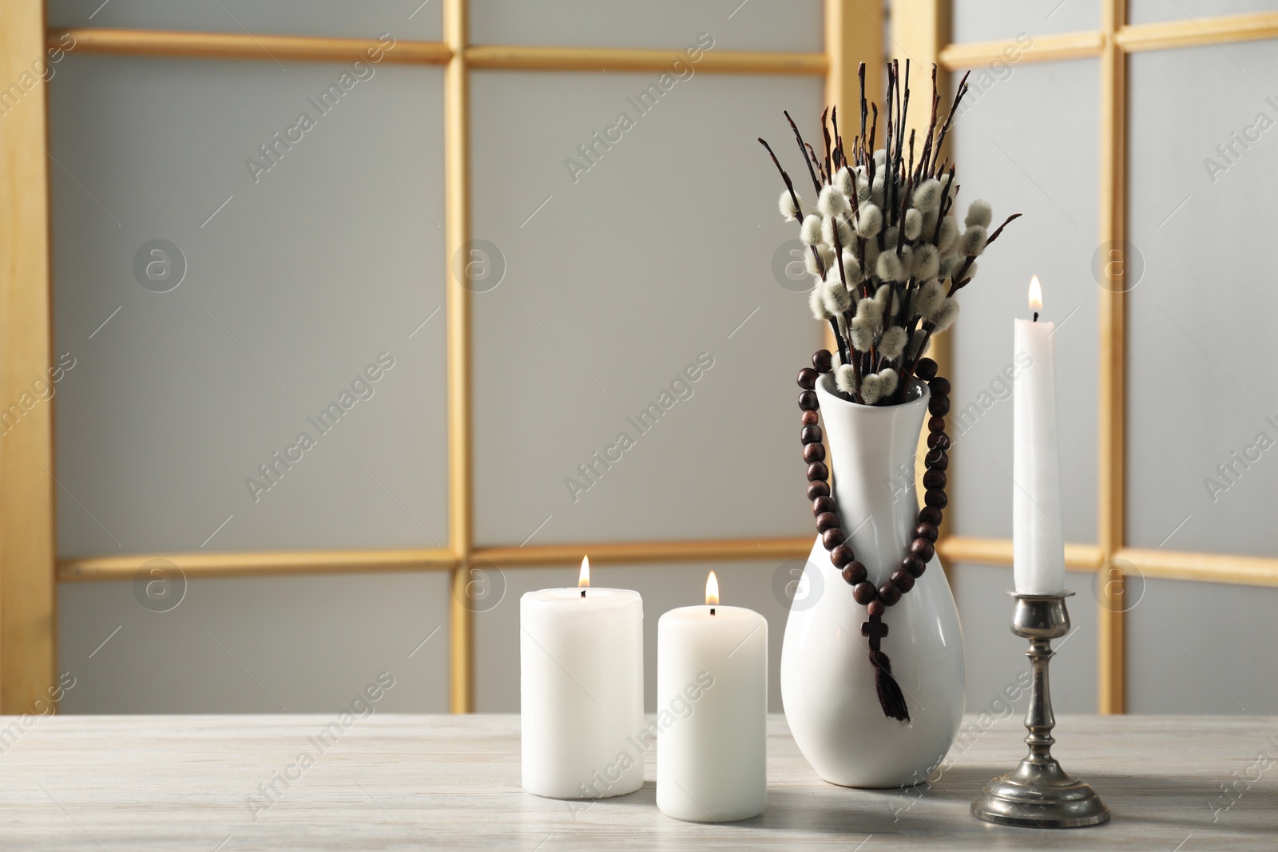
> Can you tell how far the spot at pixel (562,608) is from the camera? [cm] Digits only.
95.1
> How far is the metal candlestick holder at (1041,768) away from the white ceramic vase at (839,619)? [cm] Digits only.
14.0
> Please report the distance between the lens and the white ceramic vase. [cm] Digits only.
96.1
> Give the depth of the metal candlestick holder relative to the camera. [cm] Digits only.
90.9
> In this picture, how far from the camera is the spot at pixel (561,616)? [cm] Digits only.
95.0
